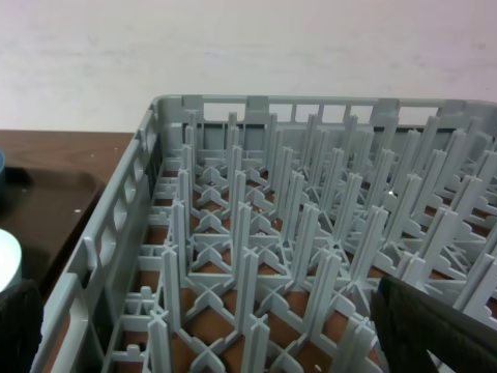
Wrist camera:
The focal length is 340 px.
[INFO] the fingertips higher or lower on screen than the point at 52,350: higher
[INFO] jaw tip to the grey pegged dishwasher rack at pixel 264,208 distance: 0.323 m
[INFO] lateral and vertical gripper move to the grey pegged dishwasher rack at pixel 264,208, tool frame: right by 0.075 m / down by 0.125 m
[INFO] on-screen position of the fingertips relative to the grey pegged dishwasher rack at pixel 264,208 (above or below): below
